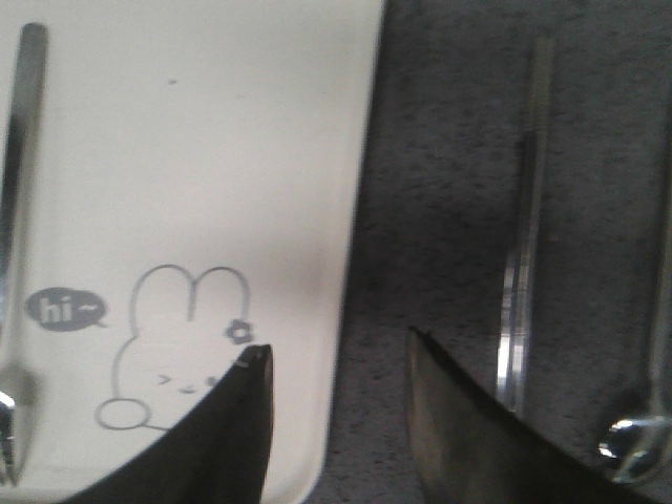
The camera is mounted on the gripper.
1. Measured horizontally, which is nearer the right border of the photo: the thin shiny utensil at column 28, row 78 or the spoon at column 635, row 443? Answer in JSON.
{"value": "the spoon"}
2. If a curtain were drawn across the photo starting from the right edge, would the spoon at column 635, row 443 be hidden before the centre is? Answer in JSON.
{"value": "yes"}
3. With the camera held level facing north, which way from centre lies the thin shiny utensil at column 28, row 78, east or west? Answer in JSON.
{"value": "west"}
